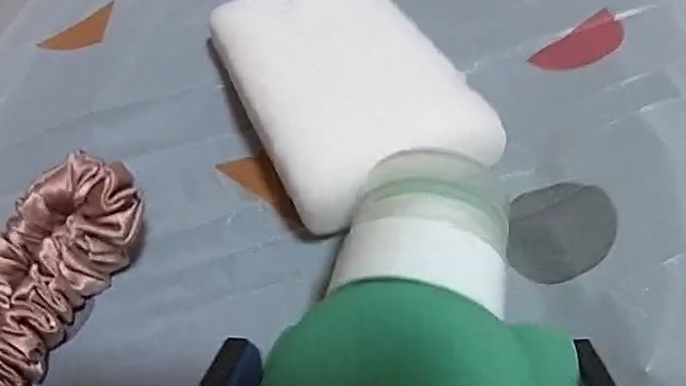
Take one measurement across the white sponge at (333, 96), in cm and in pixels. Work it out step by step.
Actual span ~ 5.6 cm
Endpoints: (258, 133), (435, 47)
Apparent span = sqrt((435 - 258)**2 + (133 - 47)**2) = 197 px
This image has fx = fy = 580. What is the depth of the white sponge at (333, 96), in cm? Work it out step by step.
Depth = focal length * actual span / apparent span = 580 * 5.6 / 197 = 16.5 cm
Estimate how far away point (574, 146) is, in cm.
15.8
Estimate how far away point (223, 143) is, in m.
0.170
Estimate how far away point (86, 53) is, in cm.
19.4
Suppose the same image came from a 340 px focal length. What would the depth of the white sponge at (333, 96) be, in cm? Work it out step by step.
Depth = focal length * actual span / apparent span = 340 * 5.6 / 197 = 9.7 cm
